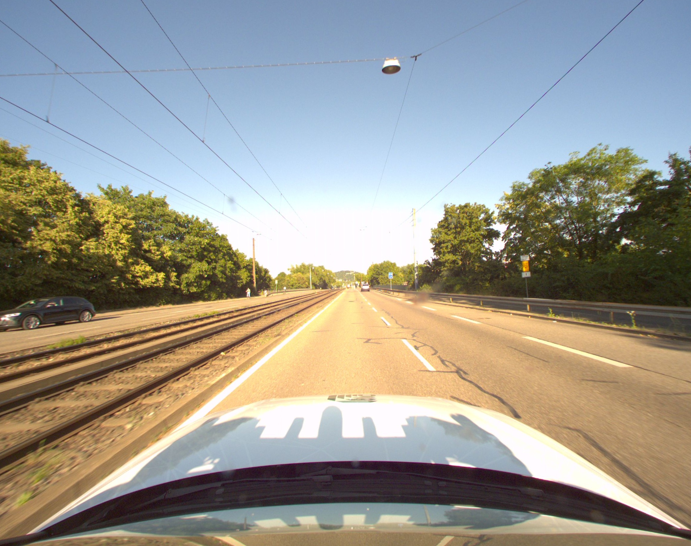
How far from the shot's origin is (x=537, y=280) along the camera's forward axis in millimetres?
18039

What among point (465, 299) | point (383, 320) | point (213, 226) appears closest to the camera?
point (383, 320)

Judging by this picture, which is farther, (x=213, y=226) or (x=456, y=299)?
(x=213, y=226)

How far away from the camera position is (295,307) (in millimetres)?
21233

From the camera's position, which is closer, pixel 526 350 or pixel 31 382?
pixel 31 382

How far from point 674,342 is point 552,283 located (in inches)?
409

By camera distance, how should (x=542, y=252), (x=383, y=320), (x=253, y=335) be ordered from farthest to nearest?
1. (x=542, y=252)
2. (x=383, y=320)
3. (x=253, y=335)

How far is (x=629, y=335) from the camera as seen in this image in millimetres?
7933

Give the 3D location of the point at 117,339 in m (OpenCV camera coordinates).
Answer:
(-7.34, 2.12, 9.46)

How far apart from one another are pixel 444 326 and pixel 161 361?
337 inches

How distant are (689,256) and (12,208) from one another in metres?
37.3

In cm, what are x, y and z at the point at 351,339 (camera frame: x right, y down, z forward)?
(17, 185, 820)

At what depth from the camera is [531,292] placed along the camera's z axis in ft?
60.3

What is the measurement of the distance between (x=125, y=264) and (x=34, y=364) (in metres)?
25.9

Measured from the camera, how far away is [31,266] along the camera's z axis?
19.9 metres

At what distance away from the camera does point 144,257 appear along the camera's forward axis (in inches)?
1238

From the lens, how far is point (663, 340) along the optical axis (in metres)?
7.21

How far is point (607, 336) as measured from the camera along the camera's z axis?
7.85m

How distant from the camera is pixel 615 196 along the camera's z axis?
69.1ft

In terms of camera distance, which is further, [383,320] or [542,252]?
[542,252]

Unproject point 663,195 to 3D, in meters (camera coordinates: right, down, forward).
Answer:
(15.15, -3.60, 13.94)

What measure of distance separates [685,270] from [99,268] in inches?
1459

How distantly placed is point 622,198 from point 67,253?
40805 millimetres
